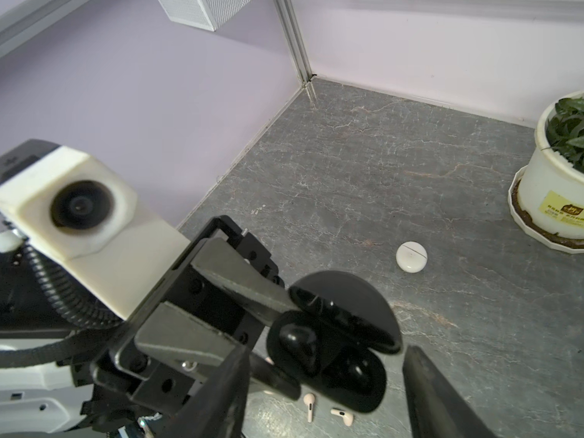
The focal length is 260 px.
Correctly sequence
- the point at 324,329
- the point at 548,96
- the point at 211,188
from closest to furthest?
the point at 324,329
the point at 548,96
the point at 211,188

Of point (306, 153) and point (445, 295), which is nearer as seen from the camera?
point (445, 295)

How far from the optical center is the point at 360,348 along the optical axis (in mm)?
96

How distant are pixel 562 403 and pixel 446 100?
0.551 metres

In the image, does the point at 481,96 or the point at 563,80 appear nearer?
the point at 563,80

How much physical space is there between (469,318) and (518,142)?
343mm

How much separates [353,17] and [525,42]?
36.0cm

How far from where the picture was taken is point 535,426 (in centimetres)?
28.0

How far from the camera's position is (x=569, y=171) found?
0.268 m

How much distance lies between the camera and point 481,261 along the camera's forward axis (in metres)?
0.383

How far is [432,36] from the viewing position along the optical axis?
1.650ft

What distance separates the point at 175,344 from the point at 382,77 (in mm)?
722

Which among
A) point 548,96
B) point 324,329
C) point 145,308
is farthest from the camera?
point 548,96

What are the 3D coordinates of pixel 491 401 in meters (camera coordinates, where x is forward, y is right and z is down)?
(0.306, 0.257, 0.221)

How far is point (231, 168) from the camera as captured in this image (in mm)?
740

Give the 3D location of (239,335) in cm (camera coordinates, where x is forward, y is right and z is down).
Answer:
(16.5, -3.1, 6.7)

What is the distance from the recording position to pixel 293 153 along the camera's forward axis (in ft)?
2.154

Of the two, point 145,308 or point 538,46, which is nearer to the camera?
point 145,308

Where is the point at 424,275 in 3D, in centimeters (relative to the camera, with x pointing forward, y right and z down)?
(40.6, 22.1, 8.7)

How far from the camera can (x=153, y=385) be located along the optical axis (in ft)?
0.447

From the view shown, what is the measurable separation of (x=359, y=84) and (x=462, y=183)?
0.399 meters

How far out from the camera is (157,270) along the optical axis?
0.486ft

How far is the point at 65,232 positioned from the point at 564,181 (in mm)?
469
